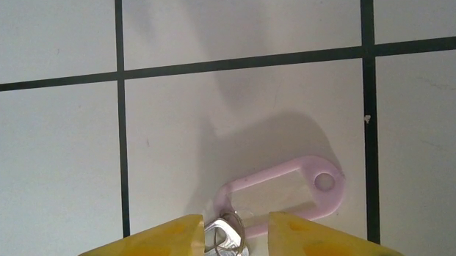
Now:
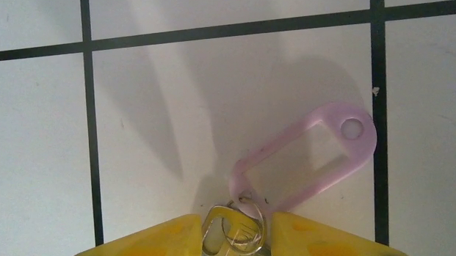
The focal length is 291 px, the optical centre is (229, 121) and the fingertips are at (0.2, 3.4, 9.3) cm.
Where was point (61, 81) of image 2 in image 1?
[99, 105]
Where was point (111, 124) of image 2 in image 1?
[139, 142]
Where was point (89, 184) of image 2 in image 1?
[119, 193]
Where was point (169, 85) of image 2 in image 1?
[185, 110]
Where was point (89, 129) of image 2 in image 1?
[121, 146]
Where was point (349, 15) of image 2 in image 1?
[342, 51]
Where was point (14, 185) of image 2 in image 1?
[59, 192]
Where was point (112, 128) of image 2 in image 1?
[140, 146]
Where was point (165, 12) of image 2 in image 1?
[183, 47]
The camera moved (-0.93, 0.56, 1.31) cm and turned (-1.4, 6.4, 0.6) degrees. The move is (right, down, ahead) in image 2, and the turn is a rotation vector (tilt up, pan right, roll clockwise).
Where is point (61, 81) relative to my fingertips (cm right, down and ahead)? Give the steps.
In image 1: (99, 105)
Lens distortion: small
Without the rotation = (99, 105) rotated by (1.4, -6.4, -0.6) degrees = (57, 98)
Shift in y = 98 - 81 = 17 px
Pixels from centre = 98 - 121 = -23 px
Depth = (focal length * move down - pixels from centre * move ahead) / shift = (291 * 0.56 - (-23) * 1.31) / 17 = (162.96 - (-30.13)) / 17 = 193.09 / 17 = 11.4 cm
Right of the camera = (x - centre x) * depth / focal length = (61 - 229) * 11.4 / 291 = -6.6 cm
Down from the camera = (y - centre y) * depth / focal length = (81 - 121) * 11.4 / 291 = -1.6 cm
Offset = (right, down, depth) - fingertips = (-6.6, -1.6, 11.4) - (0.2, 3.4, 9.3) = (-6.8, -5.0, 2.1) cm
Would the fingertips close on that exact spot? no
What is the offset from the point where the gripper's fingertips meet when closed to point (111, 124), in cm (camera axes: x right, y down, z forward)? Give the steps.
In image 1: (139, 142)
Lens distortion: small
Without the rotation = (139, 142) rotated by (1.4, -6.4, -0.6) degrees = (102, 137)
Shift in y = 137 - 124 = 13 px
Pixels from centre = 137 - 121 = 16 px
Depth = (focal length * move down - pixels from centre * move ahead) / shift = (291 * 0.56 - 16 * 1.31) / 13 = (162.96 - 20.96) / 13 = 142 / 13 = 10.9 cm
Right of the camera = (x - centre x) * depth / focal length = (111 - 229) * 10.9 / 291 = -4.4 cm
Down from the camera = (y - centre y) * depth / focal length = (124 - 121) * 10.9 / 291 = 0.1 cm
Offset = (right, down, depth) - fingertips = (-4.4, 0.1, 10.9) - (0.2, 3.4, 9.3) = (-4.6, -3.3, 1.6) cm
Would the fingertips close on that exact spot? no
